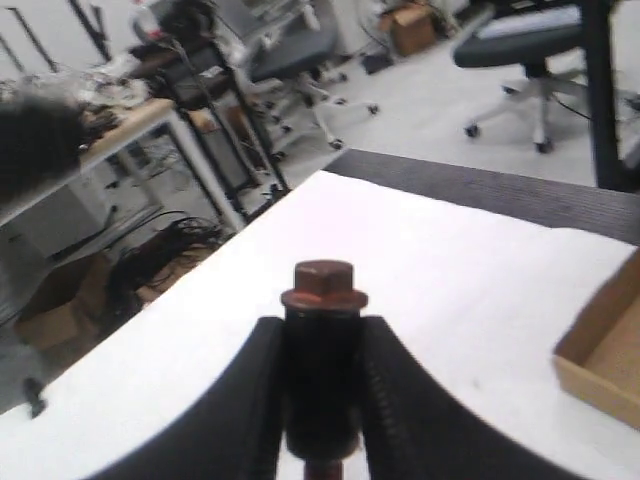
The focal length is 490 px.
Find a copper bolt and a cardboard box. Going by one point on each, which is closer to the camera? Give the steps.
Copper bolt: at (323, 280), depth ≈ 10.8 cm
Cardboard box: at (407, 24), depth ≈ 318.6 cm
Comparison: 10.8 < 318.6
Closer: copper bolt
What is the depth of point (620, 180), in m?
1.452
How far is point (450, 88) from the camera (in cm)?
265.2
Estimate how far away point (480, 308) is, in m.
0.463
